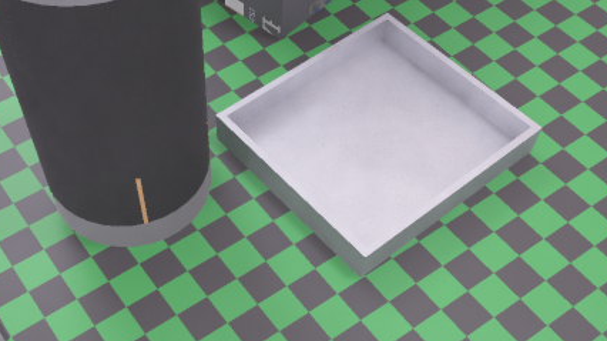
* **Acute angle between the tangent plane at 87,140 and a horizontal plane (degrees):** 90 deg
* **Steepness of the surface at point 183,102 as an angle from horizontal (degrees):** 90 deg
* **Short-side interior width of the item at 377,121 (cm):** 9 cm
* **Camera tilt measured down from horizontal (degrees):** 51 deg
